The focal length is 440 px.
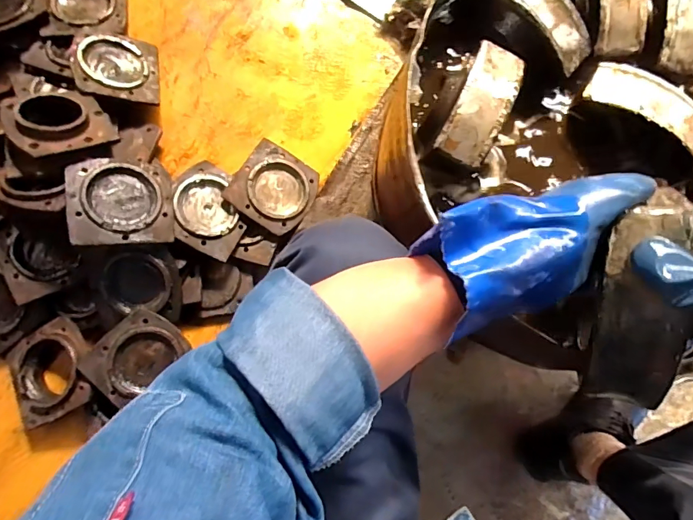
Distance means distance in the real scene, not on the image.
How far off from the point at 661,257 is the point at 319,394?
25.7cm

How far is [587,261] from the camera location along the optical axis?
330 millimetres

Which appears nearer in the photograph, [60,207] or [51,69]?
[60,207]

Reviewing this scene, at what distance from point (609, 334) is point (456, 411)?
514 mm

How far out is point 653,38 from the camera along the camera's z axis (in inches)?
21.55

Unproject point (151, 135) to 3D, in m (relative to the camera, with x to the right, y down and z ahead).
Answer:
(-0.401, -0.257, 0.889)

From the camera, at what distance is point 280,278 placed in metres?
0.283

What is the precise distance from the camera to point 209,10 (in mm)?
951

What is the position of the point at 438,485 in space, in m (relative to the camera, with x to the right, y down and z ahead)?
(0.162, 0.399, 0.792)

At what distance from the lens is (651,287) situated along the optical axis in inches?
12.83

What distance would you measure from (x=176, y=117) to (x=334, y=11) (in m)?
0.420

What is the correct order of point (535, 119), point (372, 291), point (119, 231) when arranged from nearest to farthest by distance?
1. point (372, 291)
2. point (535, 119)
3. point (119, 231)

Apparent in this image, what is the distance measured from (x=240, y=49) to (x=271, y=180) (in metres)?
0.326

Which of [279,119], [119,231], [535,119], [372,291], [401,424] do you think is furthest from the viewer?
[279,119]

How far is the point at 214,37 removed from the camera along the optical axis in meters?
0.945

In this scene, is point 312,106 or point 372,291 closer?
point 372,291

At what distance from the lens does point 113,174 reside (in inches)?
30.24

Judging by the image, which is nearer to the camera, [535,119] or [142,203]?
[535,119]

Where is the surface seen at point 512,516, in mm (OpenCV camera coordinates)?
(299, 462, 809)

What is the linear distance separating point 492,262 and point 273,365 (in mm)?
156

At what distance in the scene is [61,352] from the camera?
893 millimetres

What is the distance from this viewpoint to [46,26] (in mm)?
921

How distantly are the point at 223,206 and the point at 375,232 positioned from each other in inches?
21.35
